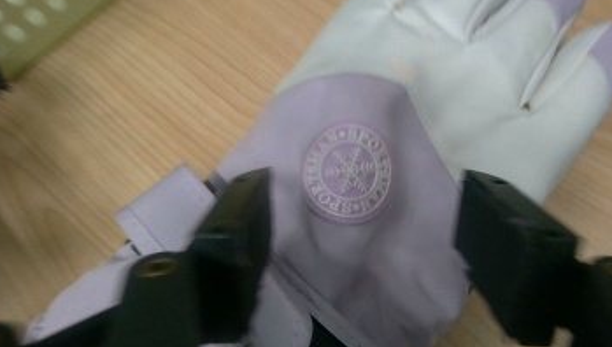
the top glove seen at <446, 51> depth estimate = 12.5 cm
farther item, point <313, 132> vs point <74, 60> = point <74, 60>
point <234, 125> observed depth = 21.5 cm
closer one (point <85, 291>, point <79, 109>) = point <85, 291>
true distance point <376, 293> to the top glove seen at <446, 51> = 8.2 cm
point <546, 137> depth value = 11.4 cm
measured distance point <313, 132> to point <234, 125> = 10.9 cm
